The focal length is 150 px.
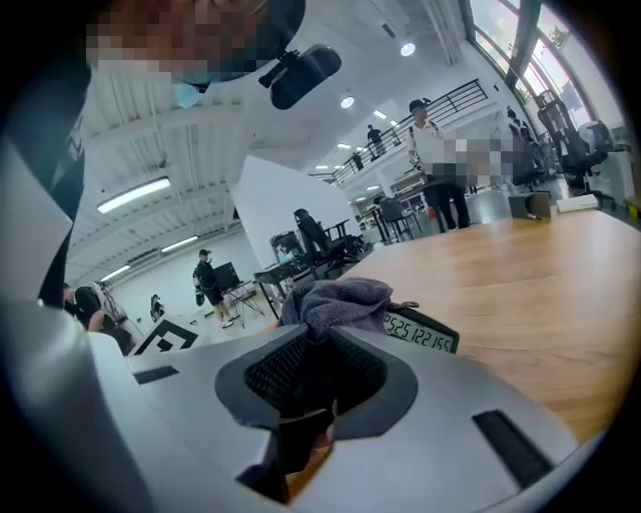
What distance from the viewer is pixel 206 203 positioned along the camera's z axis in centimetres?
308.8

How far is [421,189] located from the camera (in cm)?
108.1

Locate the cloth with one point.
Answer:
[337,300]

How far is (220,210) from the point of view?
3.85 metres

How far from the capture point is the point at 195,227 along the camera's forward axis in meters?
3.60

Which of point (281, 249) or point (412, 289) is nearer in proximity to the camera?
point (412, 289)

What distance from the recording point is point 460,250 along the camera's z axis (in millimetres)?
373

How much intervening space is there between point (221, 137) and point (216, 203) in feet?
7.24

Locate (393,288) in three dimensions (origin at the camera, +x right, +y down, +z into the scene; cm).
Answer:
(19.5, 9.7, 38.4)

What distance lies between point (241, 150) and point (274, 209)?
5.054 feet

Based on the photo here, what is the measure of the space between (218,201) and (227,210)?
0.41 meters

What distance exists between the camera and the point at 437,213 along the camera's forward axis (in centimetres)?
113.8

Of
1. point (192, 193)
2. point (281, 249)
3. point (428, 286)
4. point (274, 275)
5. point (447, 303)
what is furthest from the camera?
point (192, 193)

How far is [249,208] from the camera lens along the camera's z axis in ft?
9.44

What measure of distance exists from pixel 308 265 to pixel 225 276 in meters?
1.98

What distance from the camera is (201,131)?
132.3 centimetres

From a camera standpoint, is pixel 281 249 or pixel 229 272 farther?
pixel 229 272

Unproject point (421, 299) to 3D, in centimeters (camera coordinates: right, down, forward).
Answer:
(21.4, 10.0, 28.3)
